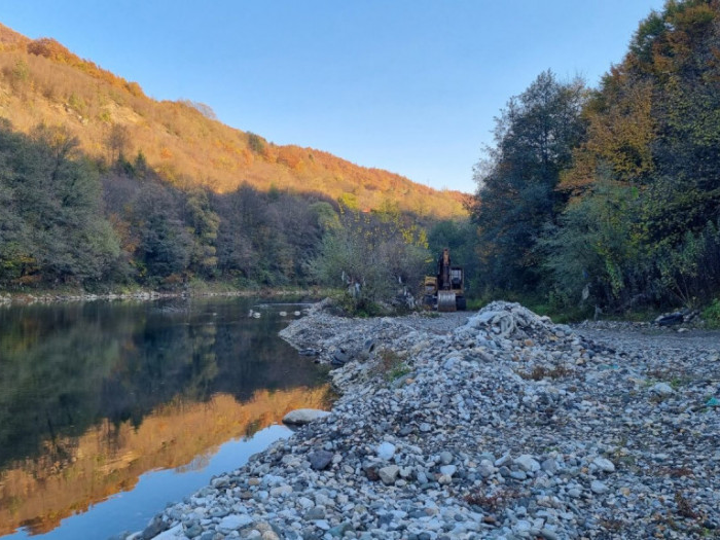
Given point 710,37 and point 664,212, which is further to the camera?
point 710,37

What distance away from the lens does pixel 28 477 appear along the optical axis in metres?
7.77

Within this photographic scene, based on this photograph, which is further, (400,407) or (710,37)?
(710,37)

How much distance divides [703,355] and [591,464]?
6519mm

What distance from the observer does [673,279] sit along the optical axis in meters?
17.7

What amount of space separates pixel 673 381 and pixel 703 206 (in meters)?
11.5

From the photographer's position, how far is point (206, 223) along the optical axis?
227 feet

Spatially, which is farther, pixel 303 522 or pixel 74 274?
pixel 74 274

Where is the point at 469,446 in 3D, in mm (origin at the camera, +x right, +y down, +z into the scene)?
(1408, 2283, 6984)

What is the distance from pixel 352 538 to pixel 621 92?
105 feet

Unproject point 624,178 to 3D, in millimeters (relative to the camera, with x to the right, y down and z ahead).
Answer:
(12143, -4201, 25105)

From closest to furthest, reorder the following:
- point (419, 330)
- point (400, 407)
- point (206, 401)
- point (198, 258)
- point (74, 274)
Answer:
1. point (400, 407)
2. point (206, 401)
3. point (419, 330)
4. point (74, 274)
5. point (198, 258)

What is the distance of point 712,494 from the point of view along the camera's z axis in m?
5.02

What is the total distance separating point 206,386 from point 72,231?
136 ft

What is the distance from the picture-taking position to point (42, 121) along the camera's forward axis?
64317 mm

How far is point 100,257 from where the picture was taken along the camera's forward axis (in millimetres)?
51072

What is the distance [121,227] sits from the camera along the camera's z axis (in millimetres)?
59614

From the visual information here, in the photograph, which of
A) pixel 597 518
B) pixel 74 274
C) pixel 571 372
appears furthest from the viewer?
pixel 74 274

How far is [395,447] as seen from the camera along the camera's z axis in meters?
6.86

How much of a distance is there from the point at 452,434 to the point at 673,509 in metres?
3.05

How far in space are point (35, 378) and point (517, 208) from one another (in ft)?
79.0

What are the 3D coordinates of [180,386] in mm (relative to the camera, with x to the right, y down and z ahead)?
(-4932, 3192, 14594)

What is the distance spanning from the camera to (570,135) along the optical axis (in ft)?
103
